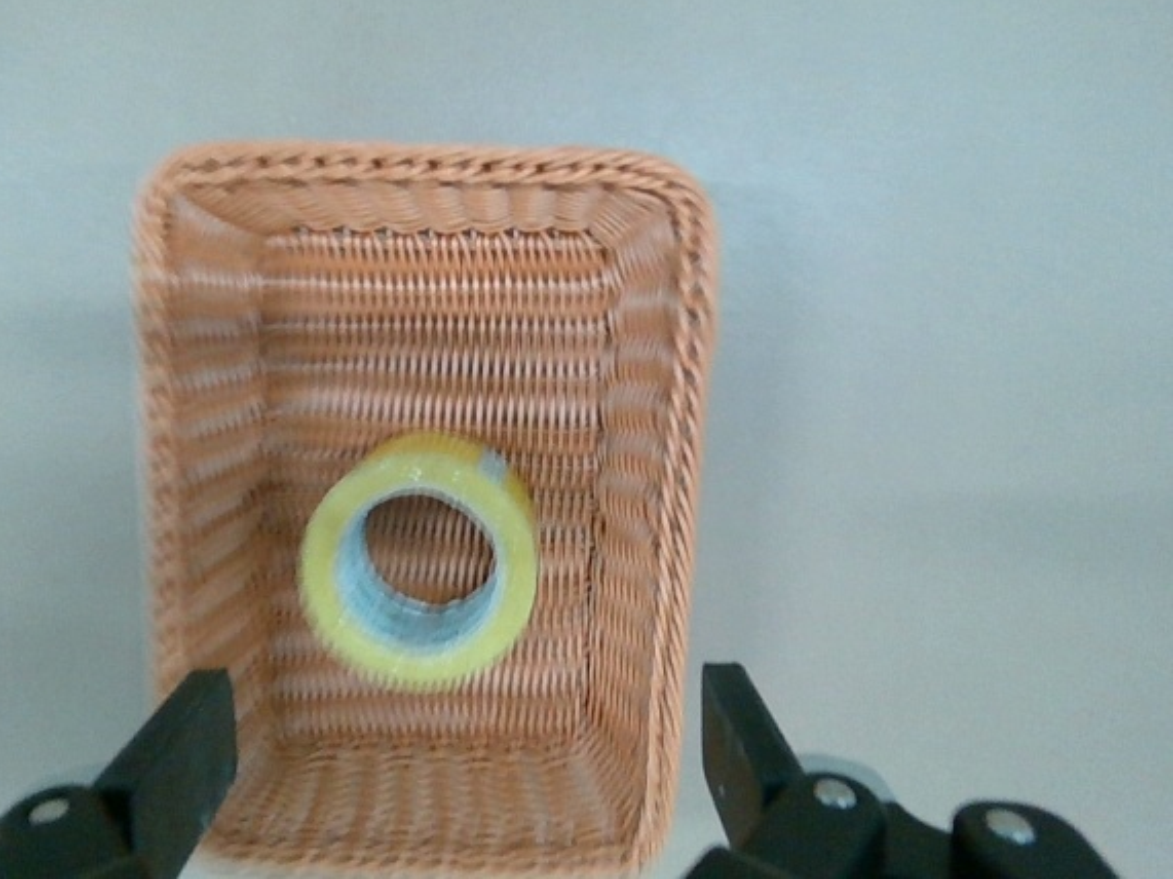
Prompt: Which way does the yellow woven tray at column 339, row 298 travel if it's shoved outward, away from the photo's middle, right or left?
Response: left

Prompt: Which border of the image, left or right, is farther from the tape?
Response: right

Prompt: Pushing the tape from its right side in the image, would it travel toward the edge or the middle of the photo?
Response: the edge

